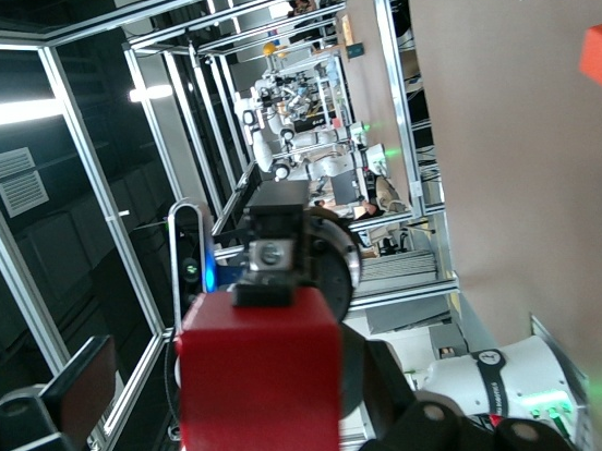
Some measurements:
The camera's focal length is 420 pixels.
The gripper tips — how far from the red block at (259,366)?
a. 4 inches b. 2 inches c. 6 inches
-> b
